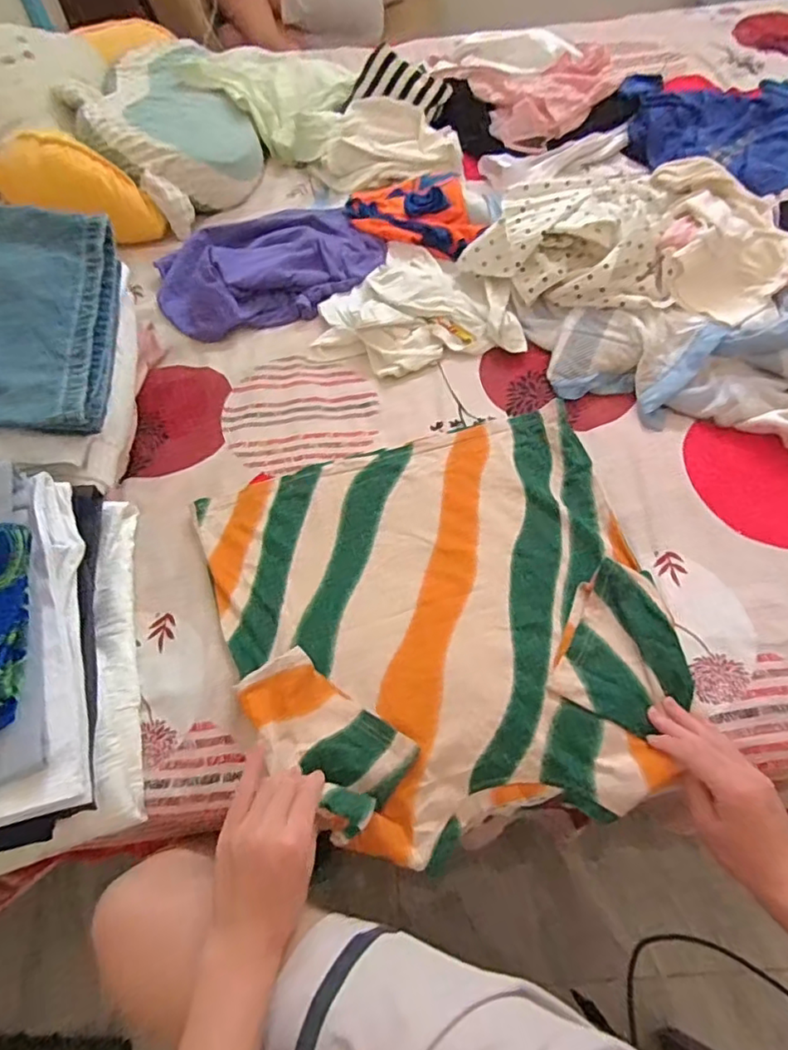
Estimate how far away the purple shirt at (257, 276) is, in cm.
97.9
